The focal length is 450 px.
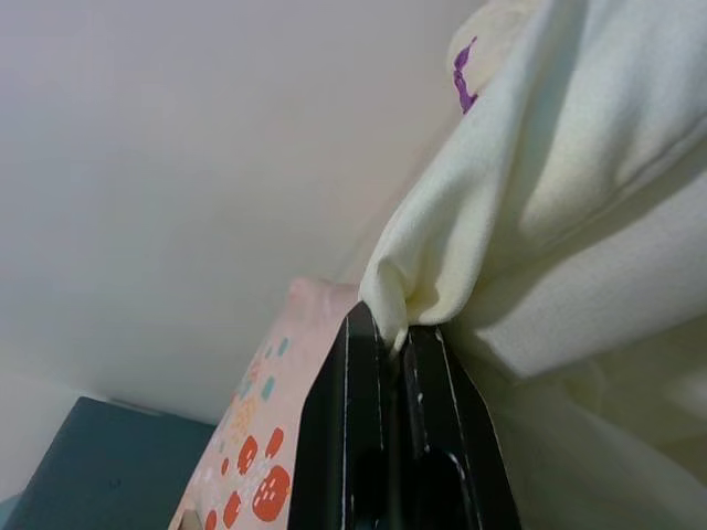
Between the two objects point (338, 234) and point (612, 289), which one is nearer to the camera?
point (612, 289)

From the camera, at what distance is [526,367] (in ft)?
0.29

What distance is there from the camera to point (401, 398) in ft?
0.25

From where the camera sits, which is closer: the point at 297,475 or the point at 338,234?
the point at 297,475

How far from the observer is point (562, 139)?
74 mm

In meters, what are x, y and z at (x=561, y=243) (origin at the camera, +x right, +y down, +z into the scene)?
(0.037, -0.004, 0.082)

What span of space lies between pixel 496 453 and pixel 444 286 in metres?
0.03

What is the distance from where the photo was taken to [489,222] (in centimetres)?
7.9

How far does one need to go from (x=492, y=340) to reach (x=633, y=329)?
0.03 metres

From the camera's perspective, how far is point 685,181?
74 mm

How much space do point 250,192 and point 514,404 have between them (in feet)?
2.78

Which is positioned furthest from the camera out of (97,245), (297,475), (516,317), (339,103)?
(97,245)

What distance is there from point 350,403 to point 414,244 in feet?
0.10

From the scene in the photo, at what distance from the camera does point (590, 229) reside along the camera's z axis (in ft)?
0.26

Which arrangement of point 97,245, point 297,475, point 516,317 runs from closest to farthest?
point 297,475 < point 516,317 < point 97,245

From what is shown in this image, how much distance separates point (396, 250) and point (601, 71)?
44mm

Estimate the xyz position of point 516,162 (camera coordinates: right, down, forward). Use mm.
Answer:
(27, -17, 77)

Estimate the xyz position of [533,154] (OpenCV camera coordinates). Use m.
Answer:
(0.029, -0.019, 0.077)

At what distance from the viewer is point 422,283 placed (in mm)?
88

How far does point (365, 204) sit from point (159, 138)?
1.320ft

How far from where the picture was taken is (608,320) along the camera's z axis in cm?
8.3

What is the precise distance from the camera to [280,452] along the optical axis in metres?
0.41

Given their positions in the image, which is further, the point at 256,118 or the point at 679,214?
the point at 256,118
